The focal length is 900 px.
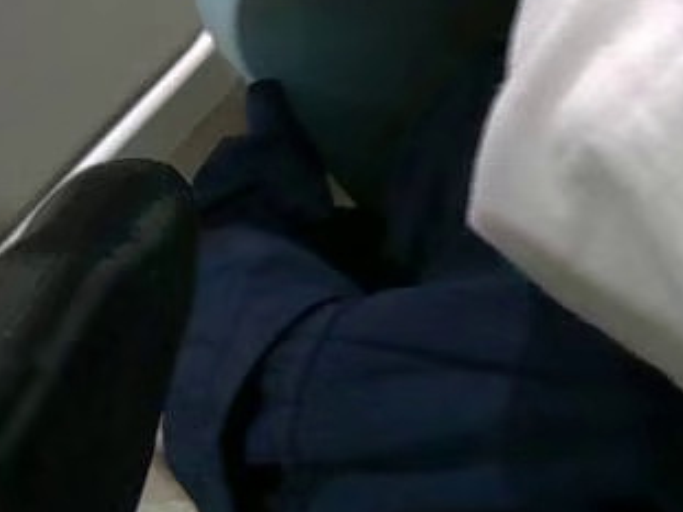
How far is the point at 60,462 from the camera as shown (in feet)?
0.224

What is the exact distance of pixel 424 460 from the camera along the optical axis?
179 mm

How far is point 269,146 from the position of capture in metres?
0.265

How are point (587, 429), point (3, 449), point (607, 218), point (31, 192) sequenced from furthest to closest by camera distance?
point (31, 192) → point (587, 429) → point (607, 218) → point (3, 449)

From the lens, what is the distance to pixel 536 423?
0.169m

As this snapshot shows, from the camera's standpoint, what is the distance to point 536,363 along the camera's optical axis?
0.567ft

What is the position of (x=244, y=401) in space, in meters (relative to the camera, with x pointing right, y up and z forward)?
(-0.021, -0.032, 0.205)

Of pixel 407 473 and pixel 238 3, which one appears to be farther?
pixel 238 3

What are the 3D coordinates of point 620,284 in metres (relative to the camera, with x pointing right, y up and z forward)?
(0.035, -0.004, 0.109)

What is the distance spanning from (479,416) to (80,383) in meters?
0.117

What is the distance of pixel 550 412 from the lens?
0.169 m

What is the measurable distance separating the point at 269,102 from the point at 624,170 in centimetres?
19.3

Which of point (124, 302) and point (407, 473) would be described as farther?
point (407, 473)

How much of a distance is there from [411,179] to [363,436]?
0.272 ft

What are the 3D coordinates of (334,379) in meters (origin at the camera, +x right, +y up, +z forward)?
(-0.001, -0.025, 0.191)

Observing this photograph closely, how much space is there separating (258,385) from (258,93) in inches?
4.40

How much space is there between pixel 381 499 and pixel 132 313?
0.117 metres

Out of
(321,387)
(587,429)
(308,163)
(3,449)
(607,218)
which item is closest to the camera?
(3,449)

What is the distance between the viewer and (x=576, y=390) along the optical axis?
167mm

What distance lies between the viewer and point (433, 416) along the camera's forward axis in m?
0.180

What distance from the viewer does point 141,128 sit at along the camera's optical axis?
593 mm

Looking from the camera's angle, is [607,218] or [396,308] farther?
[396,308]

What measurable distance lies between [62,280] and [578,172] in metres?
0.060
